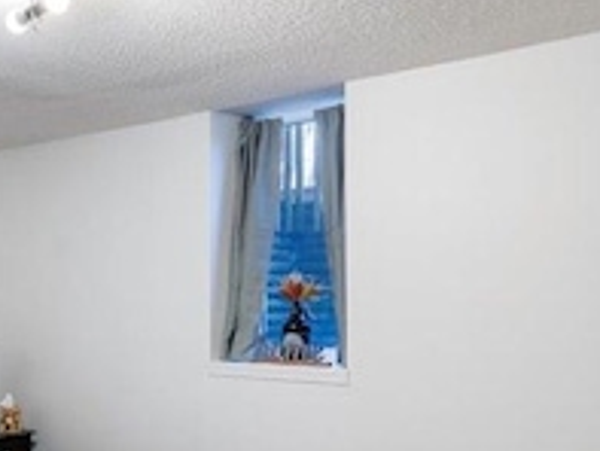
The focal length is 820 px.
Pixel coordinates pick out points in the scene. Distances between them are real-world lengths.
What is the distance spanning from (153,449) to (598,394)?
208 centimetres

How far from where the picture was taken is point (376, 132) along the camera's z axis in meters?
3.60

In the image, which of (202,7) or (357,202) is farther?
(357,202)

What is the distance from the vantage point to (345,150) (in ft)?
12.1

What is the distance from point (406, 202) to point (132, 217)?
1.48m

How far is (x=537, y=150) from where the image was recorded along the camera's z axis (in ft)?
10.7

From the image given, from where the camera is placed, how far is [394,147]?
3.56 metres

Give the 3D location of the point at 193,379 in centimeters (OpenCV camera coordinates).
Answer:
(-54, 76, 396)

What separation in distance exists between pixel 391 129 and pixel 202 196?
0.98 m

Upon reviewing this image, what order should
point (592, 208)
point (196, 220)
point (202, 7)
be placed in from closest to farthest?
point (202, 7)
point (592, 208)
point (196, 220)

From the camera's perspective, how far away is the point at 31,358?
179 inches

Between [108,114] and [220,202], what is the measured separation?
709 mm

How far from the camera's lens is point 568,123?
3.22 metres

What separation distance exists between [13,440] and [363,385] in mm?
1997

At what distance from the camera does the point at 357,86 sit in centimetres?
364

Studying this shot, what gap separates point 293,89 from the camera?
12.3ft

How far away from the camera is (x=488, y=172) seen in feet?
11.0

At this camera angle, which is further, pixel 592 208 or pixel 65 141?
pixel 65 141

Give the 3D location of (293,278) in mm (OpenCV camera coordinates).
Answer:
(-54, 265, 4029)

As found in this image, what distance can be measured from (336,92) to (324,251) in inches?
29.1

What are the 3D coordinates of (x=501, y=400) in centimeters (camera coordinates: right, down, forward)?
(72, 67, 325)

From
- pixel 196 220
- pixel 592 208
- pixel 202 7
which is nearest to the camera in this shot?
pixel 202 7

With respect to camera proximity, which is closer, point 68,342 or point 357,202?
point 357,202
